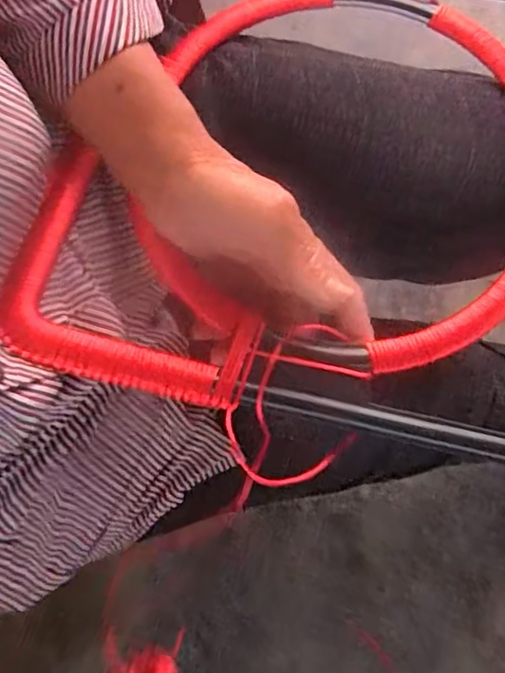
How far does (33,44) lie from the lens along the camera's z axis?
0.293 metres

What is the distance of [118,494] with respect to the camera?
14.86 inches

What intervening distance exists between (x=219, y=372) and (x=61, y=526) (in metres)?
0.152

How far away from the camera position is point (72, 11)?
0.924 ft

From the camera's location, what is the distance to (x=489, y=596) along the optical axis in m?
0.710

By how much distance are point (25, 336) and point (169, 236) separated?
0.092 meters

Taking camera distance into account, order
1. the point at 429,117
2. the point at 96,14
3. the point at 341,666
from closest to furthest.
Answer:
the point at 96,14 → the point at 429,117 → the point at 341,666

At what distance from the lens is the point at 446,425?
307 mm

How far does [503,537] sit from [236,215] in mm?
630

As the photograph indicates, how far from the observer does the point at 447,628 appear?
2.363ft

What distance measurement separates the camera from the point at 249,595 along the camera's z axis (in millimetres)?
731

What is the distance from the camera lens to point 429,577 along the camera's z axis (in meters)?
0.713

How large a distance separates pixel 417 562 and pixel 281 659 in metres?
0.198

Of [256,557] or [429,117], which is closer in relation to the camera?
[429,117]

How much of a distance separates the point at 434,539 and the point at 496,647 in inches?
5.69

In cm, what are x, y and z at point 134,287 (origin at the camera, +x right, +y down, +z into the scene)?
(-7.4, -3.2, 36.3)

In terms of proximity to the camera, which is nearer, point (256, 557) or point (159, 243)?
point (159, 243)

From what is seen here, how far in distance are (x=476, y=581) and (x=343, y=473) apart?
34.5 centimetres

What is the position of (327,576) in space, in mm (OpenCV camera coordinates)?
(94, 289, 714)

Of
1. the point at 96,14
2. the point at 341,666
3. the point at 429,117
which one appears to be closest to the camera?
the point at 96,14

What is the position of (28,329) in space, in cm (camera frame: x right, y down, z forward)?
(-11.7, -0.5, 30.9)

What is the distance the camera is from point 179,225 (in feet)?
1.013
